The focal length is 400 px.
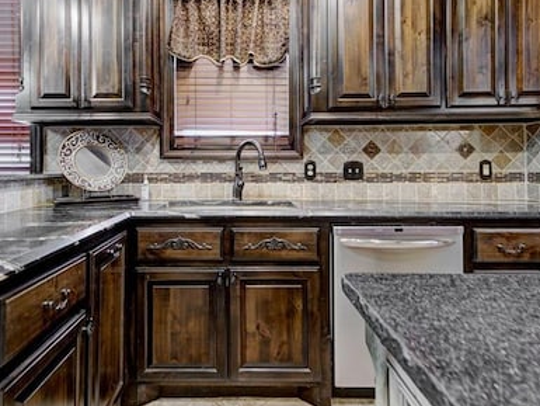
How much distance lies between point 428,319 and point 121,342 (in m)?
1.62

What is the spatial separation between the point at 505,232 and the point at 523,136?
981 millimetres

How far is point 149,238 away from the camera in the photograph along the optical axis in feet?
6.53

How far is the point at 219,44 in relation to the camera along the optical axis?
8.30ft

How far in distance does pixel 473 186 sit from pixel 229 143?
1.61 metres

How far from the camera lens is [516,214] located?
6.85ft

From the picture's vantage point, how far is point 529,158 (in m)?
2.72

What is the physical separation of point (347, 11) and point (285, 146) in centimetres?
89

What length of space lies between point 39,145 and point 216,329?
1632 millimetres

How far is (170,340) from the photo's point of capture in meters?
2.03

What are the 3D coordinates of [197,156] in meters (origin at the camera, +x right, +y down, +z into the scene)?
(-0.48, -0.31, 2.58)

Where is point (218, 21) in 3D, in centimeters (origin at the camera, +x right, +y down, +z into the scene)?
(-34, -119, 252)

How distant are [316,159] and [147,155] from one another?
1.11 m

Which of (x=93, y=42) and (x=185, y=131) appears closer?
(x=93, y=42)

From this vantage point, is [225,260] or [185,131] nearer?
[225,260]

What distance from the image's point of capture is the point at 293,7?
100 inches

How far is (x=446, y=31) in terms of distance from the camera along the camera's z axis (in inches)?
90.6

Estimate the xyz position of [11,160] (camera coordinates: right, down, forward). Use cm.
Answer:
(-167, -27, 244)

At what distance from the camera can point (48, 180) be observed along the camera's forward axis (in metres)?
2.35

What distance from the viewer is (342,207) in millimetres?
2267
